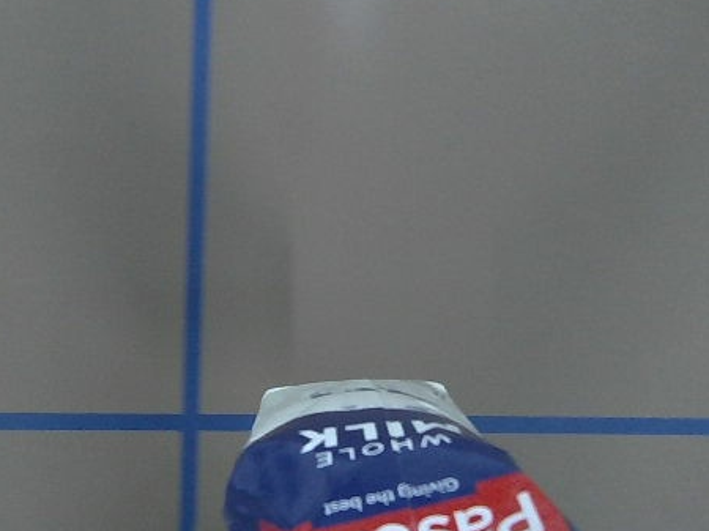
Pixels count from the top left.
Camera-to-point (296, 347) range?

398 millimetres.

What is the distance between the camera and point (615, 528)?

409 millimetres.

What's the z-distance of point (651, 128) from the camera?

408 millimetres.

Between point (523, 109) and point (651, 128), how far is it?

71 millimetres.

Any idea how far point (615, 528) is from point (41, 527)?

319 millimetres.

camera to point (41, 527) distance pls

391 millimetres.

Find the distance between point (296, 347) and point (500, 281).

117 millimetres.

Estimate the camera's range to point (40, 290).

391 millimetres.

